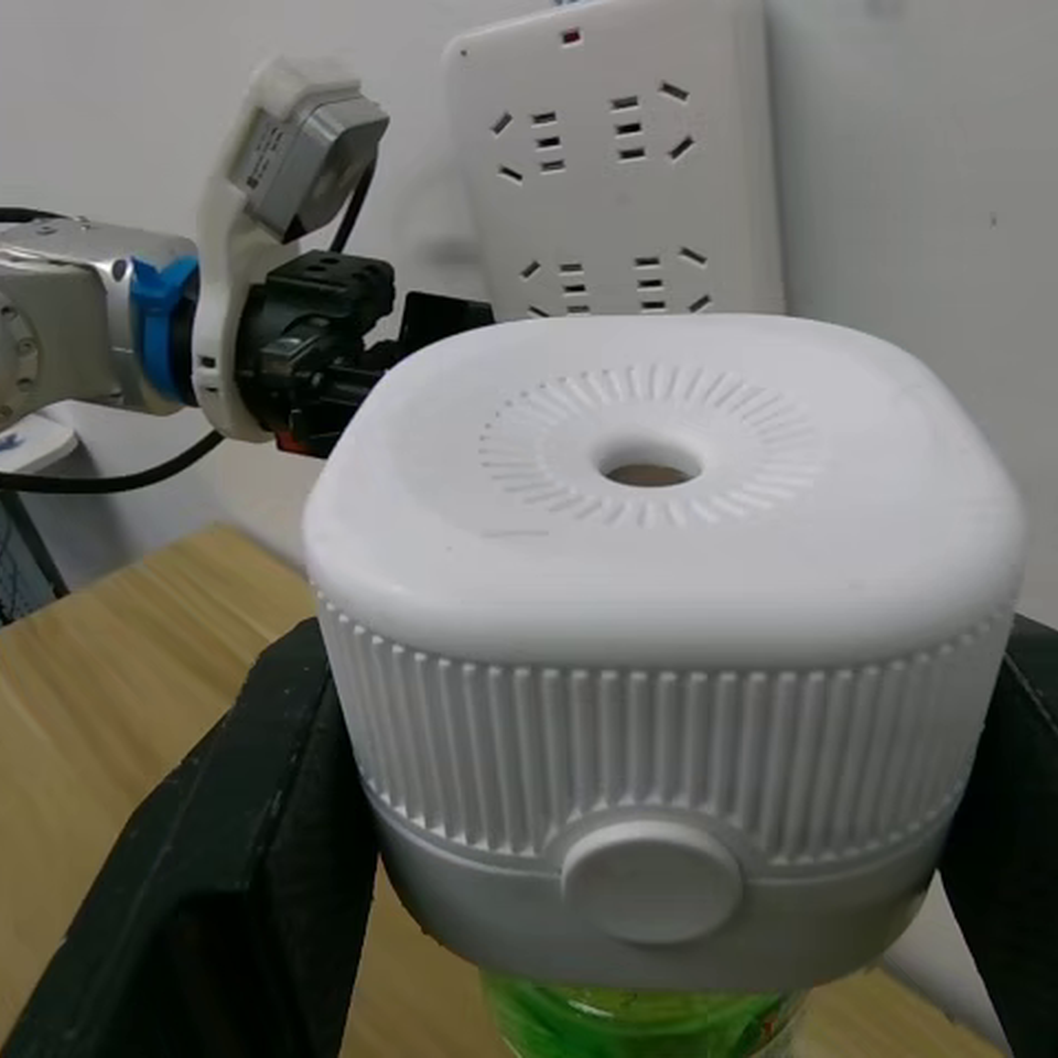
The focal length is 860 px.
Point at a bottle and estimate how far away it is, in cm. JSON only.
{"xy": [545, 1019], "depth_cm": 8.3}
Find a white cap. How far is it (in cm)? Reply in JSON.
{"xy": [666, 721], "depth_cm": 5.8}
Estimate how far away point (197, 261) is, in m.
0.271
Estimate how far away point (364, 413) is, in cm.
7.9
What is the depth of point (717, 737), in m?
0.058
